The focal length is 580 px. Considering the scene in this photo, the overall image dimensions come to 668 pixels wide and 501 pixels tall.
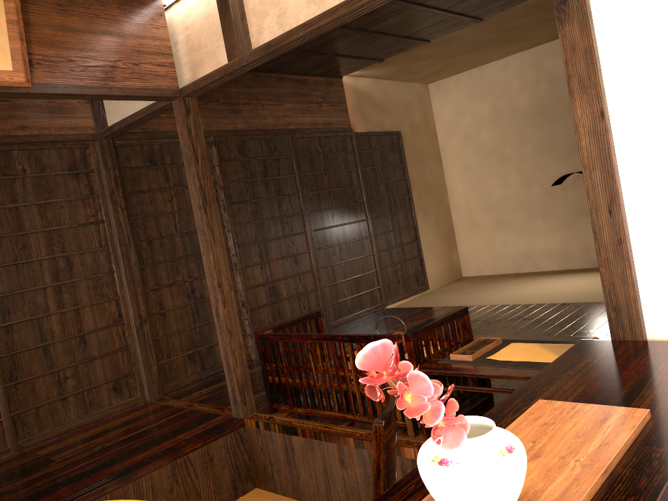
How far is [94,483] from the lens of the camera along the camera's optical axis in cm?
297

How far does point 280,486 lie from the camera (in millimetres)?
3404

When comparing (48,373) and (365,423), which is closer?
(365,423)

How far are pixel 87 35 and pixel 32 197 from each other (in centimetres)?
141

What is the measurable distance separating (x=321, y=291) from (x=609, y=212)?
4054mm

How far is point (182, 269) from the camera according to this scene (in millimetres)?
4760

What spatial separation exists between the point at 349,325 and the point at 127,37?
3534 mm

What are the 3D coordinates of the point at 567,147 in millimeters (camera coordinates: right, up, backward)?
(2688, 991, -6664)

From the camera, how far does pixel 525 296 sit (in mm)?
5883

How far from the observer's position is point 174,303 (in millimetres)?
4676

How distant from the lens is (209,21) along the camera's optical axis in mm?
3367

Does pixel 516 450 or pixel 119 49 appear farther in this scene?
pixel 119 49

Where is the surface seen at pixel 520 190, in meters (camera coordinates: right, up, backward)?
(2.30, 0.54, -7.11)

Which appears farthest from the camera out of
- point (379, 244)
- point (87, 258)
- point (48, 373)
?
point (379, 244)

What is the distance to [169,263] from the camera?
468cm

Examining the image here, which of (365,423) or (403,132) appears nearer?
(365,423)

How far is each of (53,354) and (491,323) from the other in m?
3.35

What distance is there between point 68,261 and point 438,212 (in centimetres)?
480

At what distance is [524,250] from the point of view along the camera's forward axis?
7.21 meters

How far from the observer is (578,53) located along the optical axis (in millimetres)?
1927

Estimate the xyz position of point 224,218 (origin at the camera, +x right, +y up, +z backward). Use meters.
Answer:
(-0.97, 0.14, -5.10)

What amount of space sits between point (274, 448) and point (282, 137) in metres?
3.15

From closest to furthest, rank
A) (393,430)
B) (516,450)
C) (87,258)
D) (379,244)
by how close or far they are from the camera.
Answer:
(516,450), (393,430), (87,258), (379,244)
